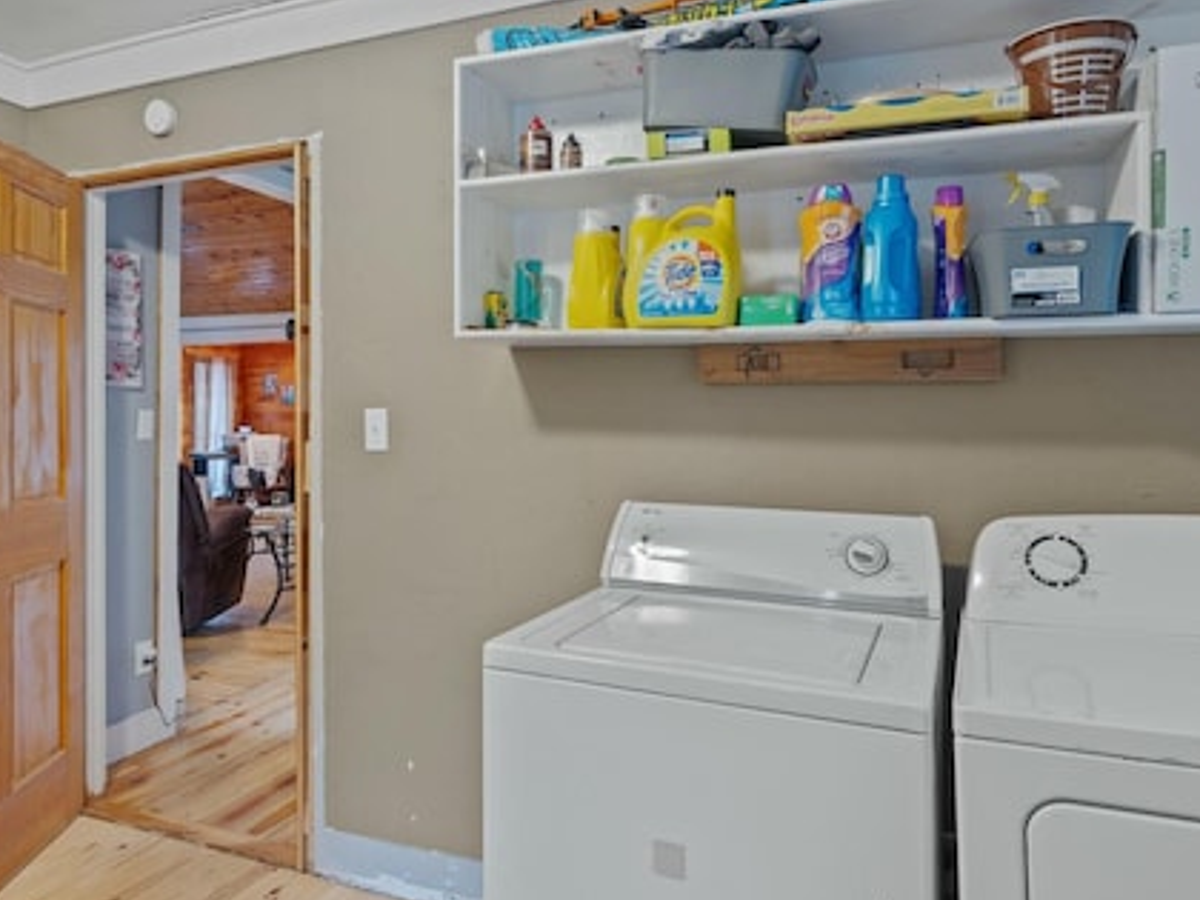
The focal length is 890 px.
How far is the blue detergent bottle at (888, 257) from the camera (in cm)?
154.3
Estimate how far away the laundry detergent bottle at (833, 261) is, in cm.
157.8
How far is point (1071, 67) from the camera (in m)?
1.397
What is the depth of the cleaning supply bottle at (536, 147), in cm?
181.3
